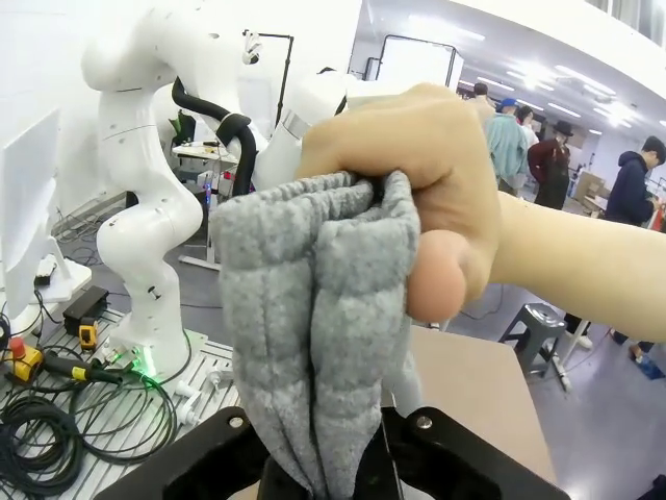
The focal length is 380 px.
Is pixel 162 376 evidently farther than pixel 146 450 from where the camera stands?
Yes

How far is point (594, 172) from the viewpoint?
534.0cm

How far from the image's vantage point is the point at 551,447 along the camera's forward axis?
1.61 m

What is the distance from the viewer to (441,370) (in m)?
0.77

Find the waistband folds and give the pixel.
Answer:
(312,334)

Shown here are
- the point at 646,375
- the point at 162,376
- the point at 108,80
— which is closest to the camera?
the point at 108,80

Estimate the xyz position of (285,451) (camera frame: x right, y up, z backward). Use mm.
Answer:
(-11, -42, -76)

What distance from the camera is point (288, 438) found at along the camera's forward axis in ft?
0.24

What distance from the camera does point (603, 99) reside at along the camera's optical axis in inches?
182.21

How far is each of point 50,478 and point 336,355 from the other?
0.76 metres

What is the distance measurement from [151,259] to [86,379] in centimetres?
30.1

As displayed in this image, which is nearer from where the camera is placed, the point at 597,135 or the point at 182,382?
the point at 182,382

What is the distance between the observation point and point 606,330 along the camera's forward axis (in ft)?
9.26

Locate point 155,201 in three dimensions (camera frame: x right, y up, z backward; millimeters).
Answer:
(-350, 115, -682)

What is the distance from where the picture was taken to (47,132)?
749 millimetres

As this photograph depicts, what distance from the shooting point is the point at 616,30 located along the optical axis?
2.54 metres

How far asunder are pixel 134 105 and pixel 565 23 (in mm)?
4208

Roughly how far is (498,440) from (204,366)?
0.66 m
